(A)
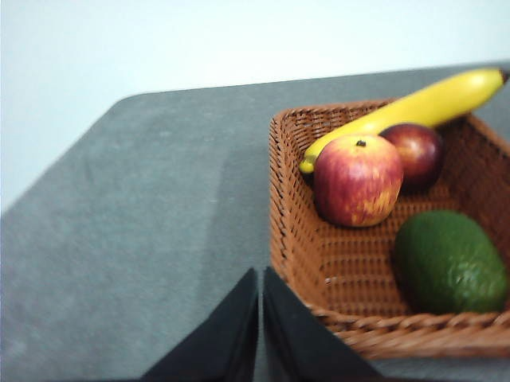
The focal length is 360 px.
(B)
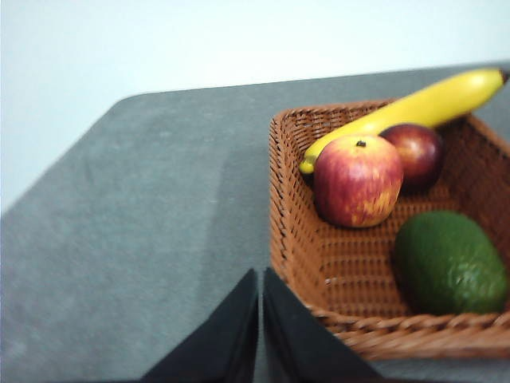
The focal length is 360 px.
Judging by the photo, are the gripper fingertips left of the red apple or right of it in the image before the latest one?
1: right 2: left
2

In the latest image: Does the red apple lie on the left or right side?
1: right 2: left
1

